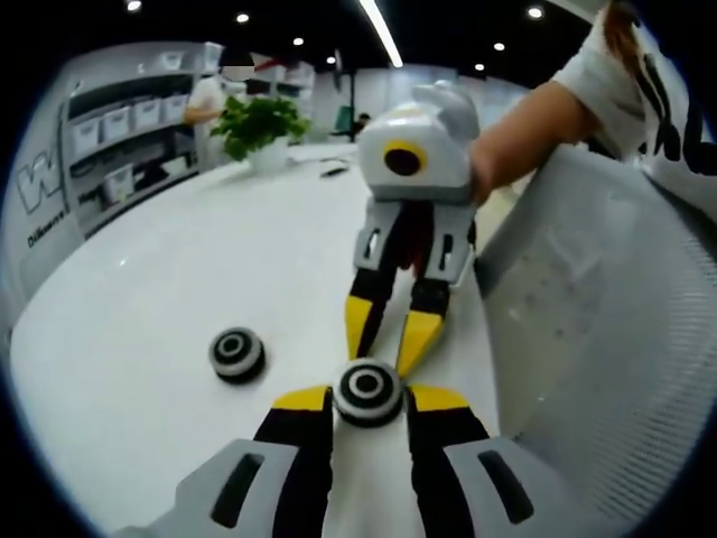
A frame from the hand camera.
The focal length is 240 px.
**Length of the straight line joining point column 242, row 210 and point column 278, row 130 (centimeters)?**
40.7cm

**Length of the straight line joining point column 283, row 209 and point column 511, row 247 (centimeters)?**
38.1cm

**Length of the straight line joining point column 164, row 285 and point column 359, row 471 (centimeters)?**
30.0cm

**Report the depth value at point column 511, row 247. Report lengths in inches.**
9.5in

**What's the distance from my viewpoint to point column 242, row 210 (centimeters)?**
42.7cm

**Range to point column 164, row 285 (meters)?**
0.224m

